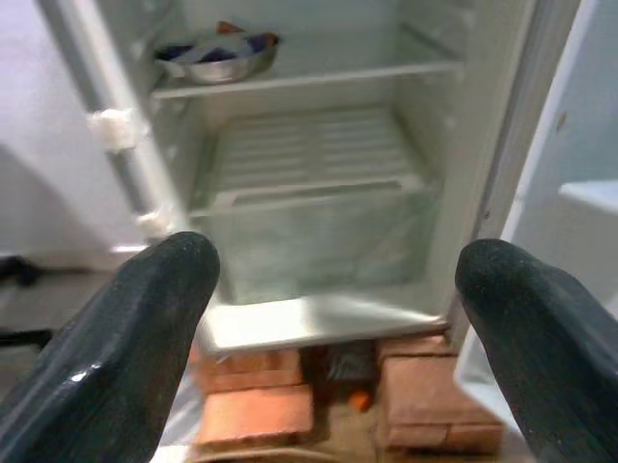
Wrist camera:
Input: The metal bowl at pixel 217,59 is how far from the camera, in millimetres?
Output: The metal bowl at pixel 217,59 sits about 454 mm away.
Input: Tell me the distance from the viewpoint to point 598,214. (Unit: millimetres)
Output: The camera is 344 mm from point 598,214.
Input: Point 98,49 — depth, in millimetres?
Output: The depth is 353 mm.
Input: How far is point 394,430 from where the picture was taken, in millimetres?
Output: About 674 mm from the camera.
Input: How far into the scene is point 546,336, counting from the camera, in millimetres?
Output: Maybe 66 mm.
